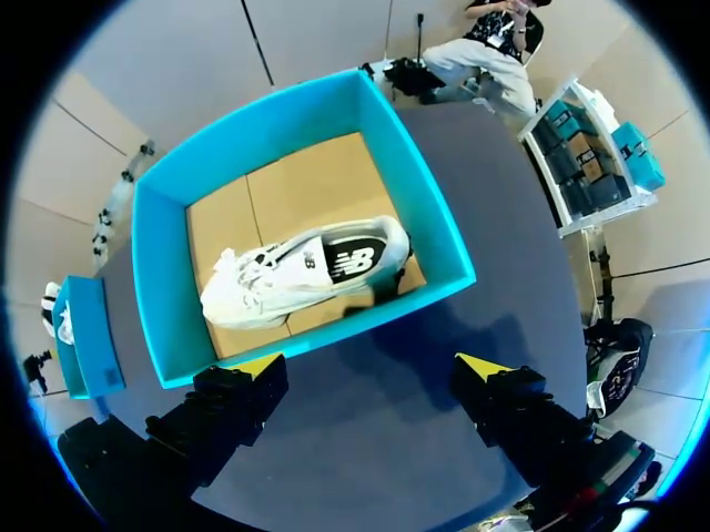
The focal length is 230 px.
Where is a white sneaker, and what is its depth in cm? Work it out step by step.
Pixel: (267, 283)
Opposite edges: (296, 236), (313, 304)
Apparent span = sqrt((313 - 296)^2 + (304 - 236)^2) = 70 px
True span ≈ 7.3 cm
Depth = focal length * true span / apparent span = 230 * 7.3 / 70 = 24.0 cm
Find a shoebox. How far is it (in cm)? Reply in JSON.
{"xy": [292, 144], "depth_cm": 32.5}
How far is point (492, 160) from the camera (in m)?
0.370
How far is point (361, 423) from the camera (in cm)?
30.9
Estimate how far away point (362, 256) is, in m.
0.286
